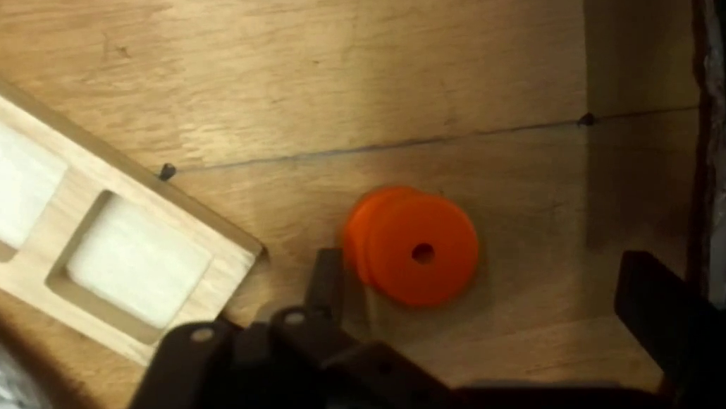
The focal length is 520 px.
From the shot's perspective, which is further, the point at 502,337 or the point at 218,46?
the point at 502,337

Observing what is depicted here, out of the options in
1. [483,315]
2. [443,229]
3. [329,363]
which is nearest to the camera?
[329,363]

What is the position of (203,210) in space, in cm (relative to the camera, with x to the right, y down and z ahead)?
(-5.3, 0.2, 17.6)

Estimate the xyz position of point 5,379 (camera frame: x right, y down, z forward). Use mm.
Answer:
(-114, 56, 172)

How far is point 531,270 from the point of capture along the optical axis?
0.621ft

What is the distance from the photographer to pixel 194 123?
0.174m

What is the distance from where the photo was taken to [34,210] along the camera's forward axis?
17.7cm

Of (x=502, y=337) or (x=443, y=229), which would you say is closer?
(x=443, y=229)

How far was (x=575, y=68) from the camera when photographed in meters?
0.174

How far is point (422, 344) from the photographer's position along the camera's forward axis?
0.636ft

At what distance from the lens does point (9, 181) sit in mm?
174

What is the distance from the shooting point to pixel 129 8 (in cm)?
16.5

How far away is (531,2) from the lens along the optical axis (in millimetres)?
169

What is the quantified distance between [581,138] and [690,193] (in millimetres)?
48

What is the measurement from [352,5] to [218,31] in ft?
0.143

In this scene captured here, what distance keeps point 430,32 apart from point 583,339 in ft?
0.422

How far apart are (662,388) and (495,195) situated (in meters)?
0.106

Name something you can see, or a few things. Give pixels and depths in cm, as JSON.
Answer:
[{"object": "table", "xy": [355, 49], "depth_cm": 17.0}]
